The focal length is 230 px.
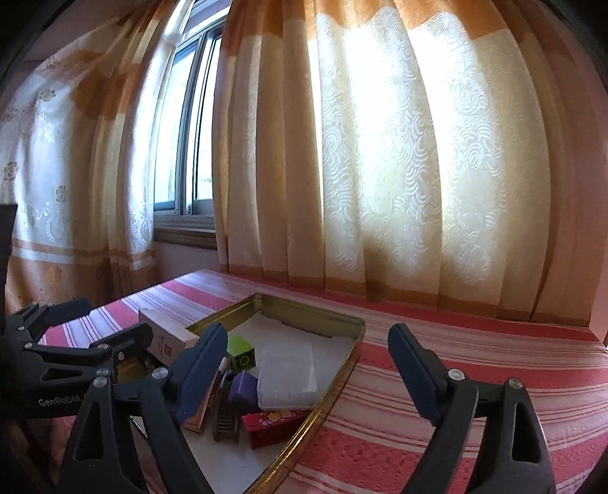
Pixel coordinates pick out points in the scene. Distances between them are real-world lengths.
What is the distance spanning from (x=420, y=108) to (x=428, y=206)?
0.638 feet

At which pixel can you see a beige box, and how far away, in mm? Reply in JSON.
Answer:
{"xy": [167, 330], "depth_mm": 188}

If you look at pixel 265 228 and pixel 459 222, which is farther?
pixel 265 228

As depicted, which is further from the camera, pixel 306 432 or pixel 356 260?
pixel 356 260

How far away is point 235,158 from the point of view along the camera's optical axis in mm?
529

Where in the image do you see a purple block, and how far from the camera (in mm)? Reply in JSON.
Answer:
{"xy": [243, 385], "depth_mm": 195}

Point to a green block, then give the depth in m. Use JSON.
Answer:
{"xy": [241, 351], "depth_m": 0.260}

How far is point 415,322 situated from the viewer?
1.325 ft

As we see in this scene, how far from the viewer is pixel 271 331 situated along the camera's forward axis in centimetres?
35.8

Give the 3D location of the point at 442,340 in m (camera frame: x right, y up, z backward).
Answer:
(0.233, -0.135, -0.337)

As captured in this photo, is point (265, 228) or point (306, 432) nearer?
point (306, 432)

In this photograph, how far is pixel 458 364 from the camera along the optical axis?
27.0 centimetres

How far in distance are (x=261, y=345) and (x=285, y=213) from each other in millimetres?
311

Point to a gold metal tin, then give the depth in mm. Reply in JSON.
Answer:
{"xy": [315, 317], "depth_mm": 356}

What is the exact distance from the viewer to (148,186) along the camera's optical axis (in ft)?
2.502

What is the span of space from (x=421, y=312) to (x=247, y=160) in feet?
1.714

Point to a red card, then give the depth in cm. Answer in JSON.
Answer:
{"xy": [274, 422], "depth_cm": 16.2}

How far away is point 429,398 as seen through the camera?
66 millimetres

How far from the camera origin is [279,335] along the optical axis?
0.352 meters

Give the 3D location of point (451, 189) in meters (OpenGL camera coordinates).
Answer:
(0.285, 0.143, -0.381)

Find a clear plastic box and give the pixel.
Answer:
(287, 371)

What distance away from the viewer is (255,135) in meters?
0.488

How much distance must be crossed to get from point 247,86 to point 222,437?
26.53 inches
